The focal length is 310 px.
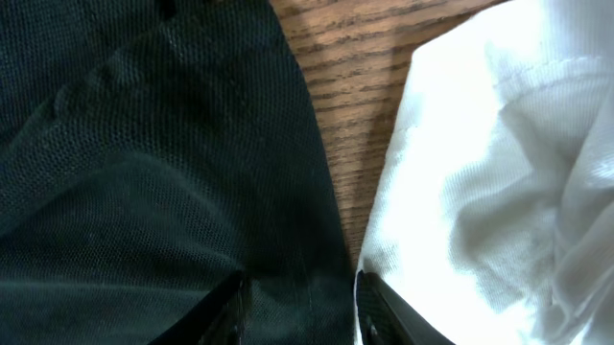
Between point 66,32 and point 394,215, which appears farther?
point 394,215

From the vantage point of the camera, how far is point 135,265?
9.3 cm

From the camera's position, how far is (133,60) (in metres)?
0.067

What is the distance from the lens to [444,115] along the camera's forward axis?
0.074 m

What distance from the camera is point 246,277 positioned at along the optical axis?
0.307ft

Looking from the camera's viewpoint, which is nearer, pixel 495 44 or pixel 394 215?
pixel 495 44

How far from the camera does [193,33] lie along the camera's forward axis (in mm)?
65

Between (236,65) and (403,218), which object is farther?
(403,218)

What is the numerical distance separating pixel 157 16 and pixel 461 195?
8.5 centimetres

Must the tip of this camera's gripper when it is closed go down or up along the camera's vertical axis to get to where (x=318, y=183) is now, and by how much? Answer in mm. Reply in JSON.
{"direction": "up", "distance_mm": 32}

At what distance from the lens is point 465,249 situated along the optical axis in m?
0.092

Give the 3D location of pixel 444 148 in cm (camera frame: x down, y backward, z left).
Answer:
(-0.6, -7.7, -3.5)

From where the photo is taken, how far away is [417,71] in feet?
0.233

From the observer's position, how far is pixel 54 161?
7.3 cm

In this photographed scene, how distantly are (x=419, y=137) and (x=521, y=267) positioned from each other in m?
0.055

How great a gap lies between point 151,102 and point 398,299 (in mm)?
72

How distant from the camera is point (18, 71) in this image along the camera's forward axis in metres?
0.071

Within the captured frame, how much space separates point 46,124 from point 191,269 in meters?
0.053

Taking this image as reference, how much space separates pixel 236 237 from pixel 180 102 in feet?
0.127

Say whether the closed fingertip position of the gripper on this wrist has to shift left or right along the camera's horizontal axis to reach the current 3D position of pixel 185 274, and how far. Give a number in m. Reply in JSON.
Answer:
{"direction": "left", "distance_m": 0.036}

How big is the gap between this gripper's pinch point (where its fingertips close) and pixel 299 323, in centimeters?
1.7

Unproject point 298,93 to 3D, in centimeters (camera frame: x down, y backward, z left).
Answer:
(-1.8, -7.2, 0.1)

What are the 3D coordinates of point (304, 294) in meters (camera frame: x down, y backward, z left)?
(0.039, -0.097, 0.000)

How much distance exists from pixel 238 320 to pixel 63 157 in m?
0.060

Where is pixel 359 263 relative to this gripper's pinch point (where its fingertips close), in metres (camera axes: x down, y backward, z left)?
(-0.005, -0.006, -0.018)
